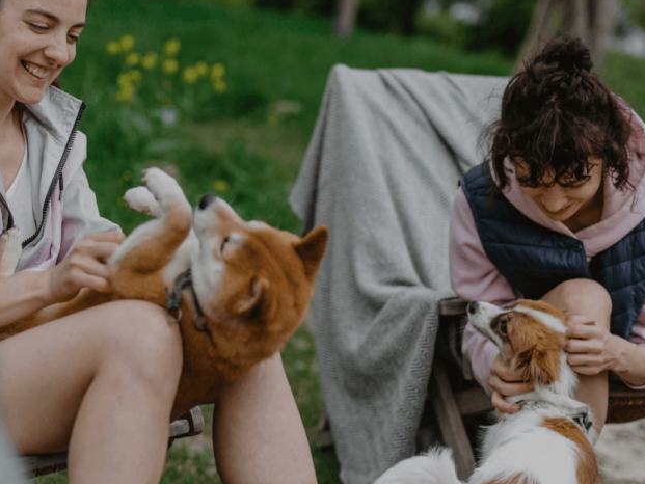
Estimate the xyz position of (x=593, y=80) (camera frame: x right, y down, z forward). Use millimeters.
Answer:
(622, -371, 1862)

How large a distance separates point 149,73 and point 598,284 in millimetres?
4299

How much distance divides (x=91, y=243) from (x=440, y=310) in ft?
3.67

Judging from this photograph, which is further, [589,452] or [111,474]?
[589,452]

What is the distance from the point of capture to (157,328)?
130 cm

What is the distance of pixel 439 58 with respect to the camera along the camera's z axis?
9494 millimetres

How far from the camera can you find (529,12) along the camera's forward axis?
19464 mm

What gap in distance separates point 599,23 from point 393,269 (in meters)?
3.89

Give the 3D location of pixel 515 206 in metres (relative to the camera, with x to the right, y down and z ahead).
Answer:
(0.48, -0.09, 2.02)

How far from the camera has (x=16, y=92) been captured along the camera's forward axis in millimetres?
1606

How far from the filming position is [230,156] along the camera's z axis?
15.4ft

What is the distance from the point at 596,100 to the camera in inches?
72.6

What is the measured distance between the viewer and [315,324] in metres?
2.75

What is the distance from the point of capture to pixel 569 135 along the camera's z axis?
5.74ft

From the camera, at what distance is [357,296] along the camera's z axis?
259 centimetres

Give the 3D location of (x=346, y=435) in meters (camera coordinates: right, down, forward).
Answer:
(0.07, 0.61, 2.53)

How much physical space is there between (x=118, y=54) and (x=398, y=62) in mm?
3951

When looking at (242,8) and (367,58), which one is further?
(242,8)

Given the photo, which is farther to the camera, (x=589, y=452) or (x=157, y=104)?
(x=157, y=104)

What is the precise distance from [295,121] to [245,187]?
2.48m

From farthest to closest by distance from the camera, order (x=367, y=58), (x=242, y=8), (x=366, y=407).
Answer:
(x=242, y=8), (x=367, y=58), (x=366, y=407)

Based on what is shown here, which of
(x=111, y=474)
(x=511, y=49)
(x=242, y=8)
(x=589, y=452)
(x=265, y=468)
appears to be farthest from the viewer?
(x=511, y=49)

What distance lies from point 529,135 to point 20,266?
115cm
